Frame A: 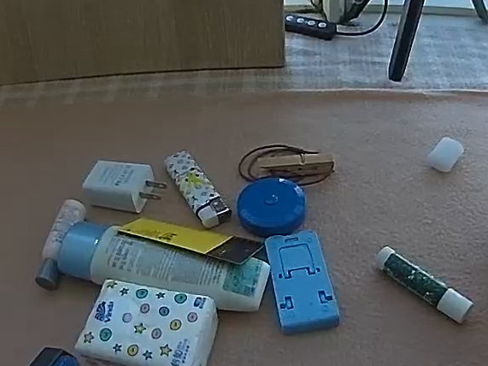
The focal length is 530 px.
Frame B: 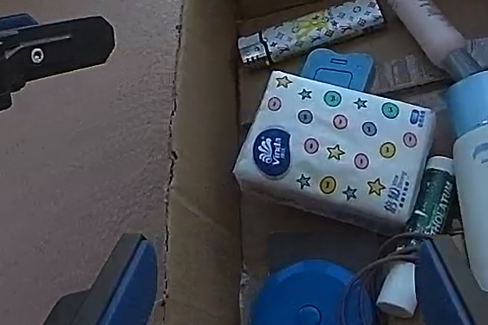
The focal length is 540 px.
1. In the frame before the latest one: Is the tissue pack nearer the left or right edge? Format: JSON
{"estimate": "left"}
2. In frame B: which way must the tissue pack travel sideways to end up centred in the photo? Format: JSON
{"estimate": "left"}
